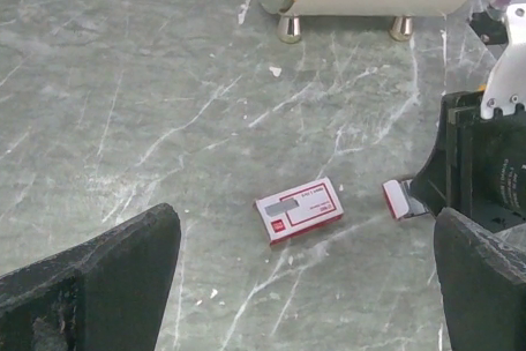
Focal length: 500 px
### Could you tell me the width of the red-and-white box at (300, 209)?
A) 6.7 cm
B) 20.2 cm
C) 11.6 cm
D) 3.8 cm
D

### How long is the red-and-white box at (300, 209) please?
A) 3.2 cm
B) 6.7 cm
B

